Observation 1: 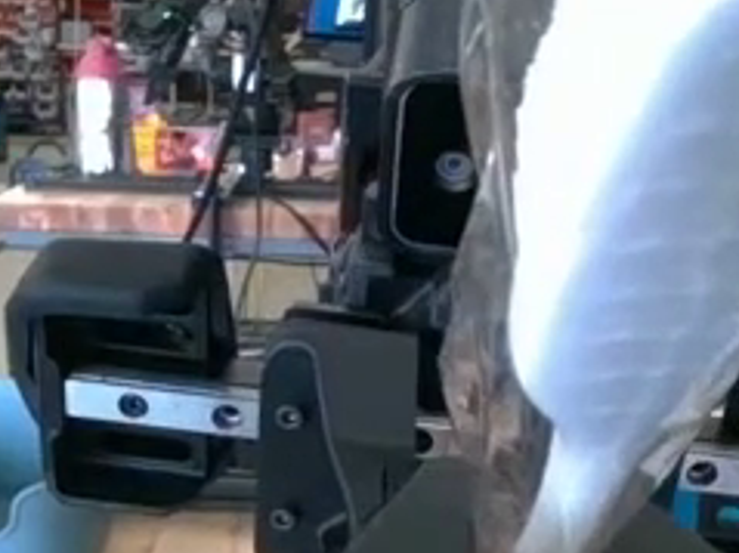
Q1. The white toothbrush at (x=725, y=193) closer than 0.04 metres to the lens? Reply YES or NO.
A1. NO.

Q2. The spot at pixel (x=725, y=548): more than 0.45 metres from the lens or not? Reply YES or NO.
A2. NO.

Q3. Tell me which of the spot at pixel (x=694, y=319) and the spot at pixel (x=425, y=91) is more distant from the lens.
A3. spot at pixel (x=425, y=91)

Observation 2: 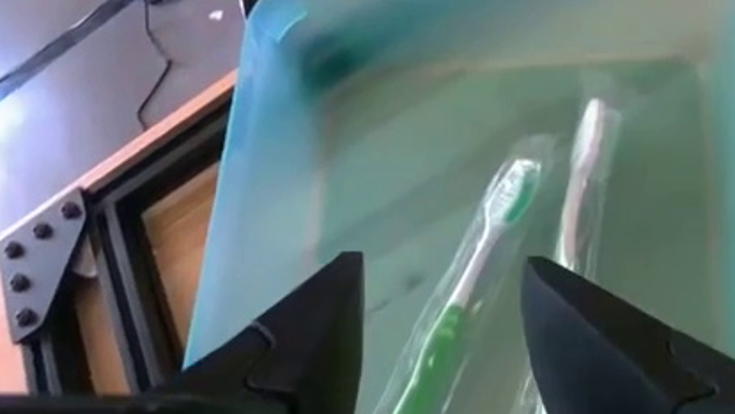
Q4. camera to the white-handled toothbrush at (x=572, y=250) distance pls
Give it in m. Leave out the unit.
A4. 0.221

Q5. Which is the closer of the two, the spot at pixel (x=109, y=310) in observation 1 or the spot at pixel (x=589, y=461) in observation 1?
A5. spot at pixel (x=589, y=461) in observation 1

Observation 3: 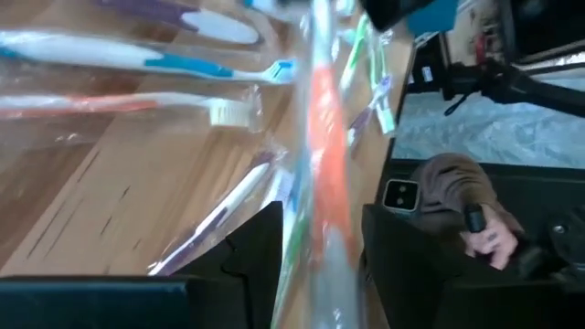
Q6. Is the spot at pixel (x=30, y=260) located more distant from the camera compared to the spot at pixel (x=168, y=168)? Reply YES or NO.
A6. NO.

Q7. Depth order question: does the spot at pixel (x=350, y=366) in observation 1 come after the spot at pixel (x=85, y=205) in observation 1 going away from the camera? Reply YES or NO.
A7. NO.

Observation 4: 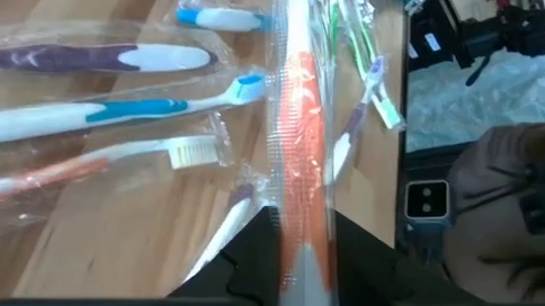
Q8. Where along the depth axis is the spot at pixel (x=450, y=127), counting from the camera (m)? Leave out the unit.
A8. 2.092

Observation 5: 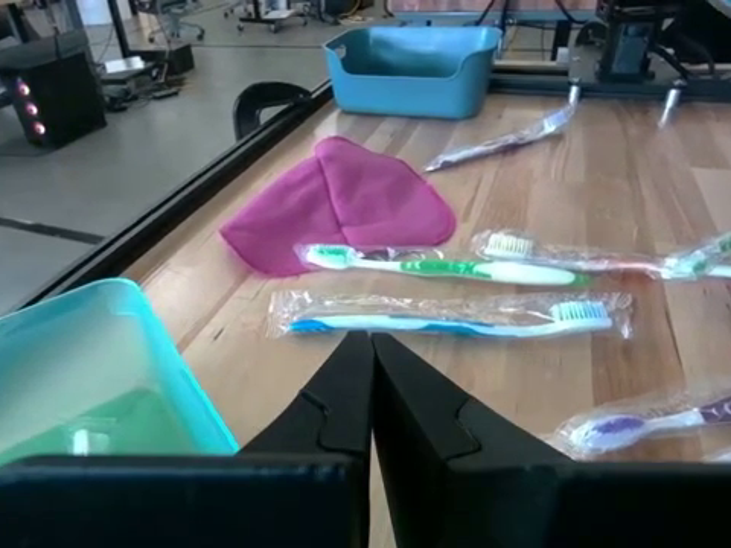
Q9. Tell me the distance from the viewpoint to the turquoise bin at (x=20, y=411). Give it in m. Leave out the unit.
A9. 0.235

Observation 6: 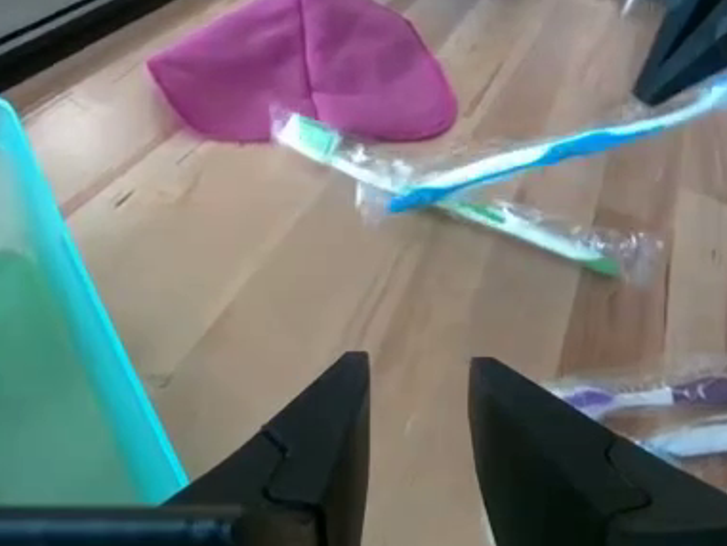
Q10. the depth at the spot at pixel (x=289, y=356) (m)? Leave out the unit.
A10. 0.243

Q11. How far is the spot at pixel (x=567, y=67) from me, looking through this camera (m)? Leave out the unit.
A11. 0.467

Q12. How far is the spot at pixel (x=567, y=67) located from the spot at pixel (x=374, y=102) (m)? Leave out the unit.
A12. 0.176

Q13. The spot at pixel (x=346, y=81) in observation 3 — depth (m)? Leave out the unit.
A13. 0.306

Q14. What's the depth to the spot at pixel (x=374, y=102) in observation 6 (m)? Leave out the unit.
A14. 0.383

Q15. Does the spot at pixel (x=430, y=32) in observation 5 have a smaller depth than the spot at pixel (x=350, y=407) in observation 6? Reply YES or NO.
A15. NO.

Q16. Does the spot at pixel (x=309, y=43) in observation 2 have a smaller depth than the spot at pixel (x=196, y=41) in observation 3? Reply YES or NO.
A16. NO.

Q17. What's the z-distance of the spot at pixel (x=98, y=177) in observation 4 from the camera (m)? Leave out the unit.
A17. 0.160

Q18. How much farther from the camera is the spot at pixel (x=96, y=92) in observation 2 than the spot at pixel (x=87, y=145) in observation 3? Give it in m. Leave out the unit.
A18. 1.501

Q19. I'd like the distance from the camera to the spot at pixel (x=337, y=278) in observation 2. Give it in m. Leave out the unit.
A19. 0.095

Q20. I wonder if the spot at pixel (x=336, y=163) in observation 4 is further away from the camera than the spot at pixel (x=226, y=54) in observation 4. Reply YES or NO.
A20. YES.

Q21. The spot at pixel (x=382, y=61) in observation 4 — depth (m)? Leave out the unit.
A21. 0.384

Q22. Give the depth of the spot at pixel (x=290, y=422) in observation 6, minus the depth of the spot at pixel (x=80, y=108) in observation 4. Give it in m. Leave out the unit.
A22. -0.078

